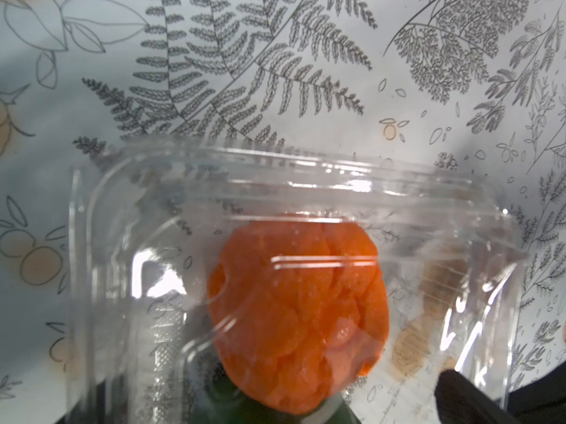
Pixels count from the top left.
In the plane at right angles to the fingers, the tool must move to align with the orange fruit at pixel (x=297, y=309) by 0.6 cm to the right and 1.5 cm up.
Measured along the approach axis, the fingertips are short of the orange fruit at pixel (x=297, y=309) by 1.5 cm.
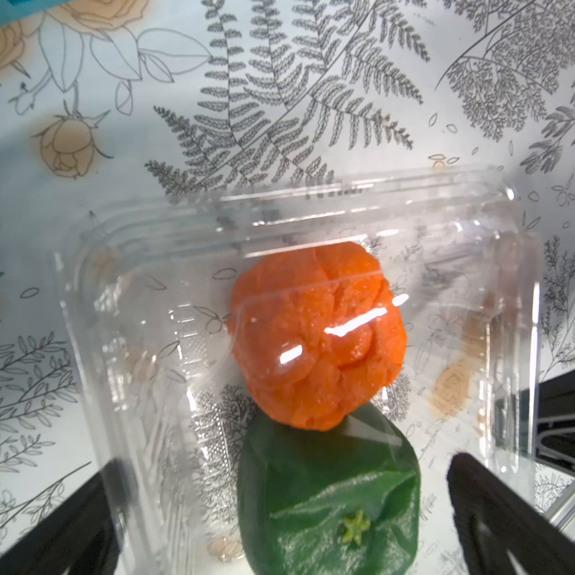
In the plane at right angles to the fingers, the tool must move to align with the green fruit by 1.3 cm to the right and 1.1 cm down.
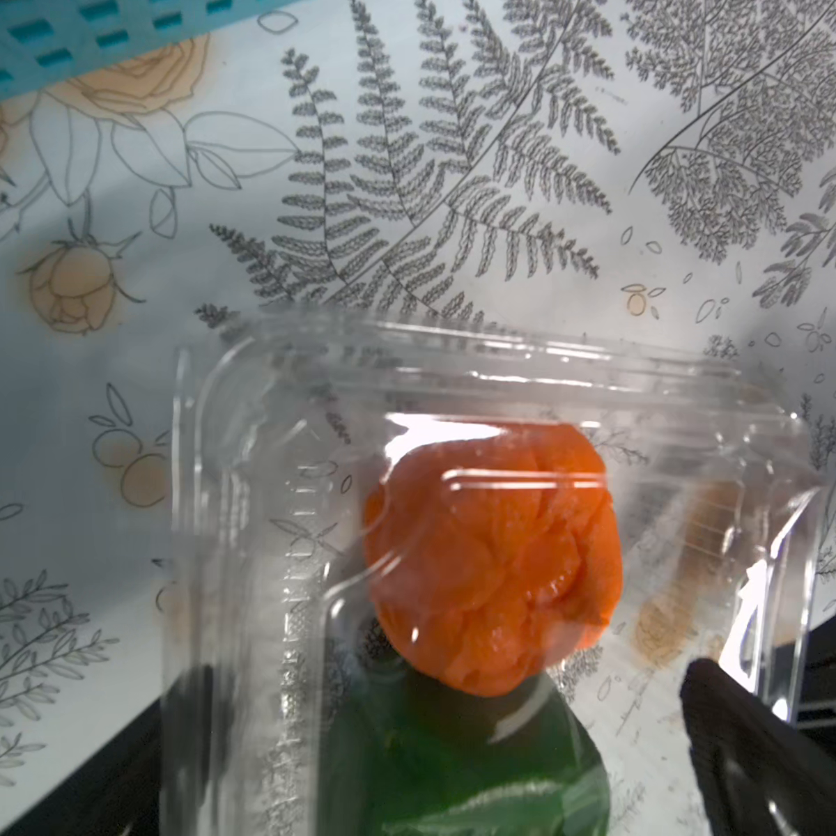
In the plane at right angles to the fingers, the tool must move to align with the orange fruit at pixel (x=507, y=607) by 1.3 cm to the right and 0.8 cm up.
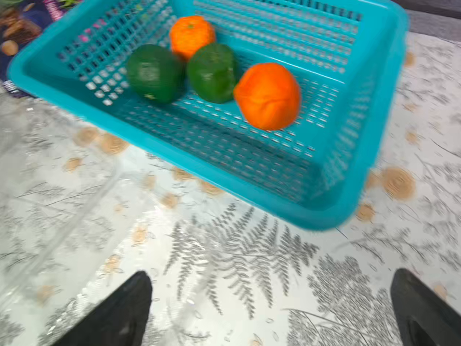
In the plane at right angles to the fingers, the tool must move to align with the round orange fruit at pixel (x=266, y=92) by 0.4 cm to the left and 1.3 cm up.
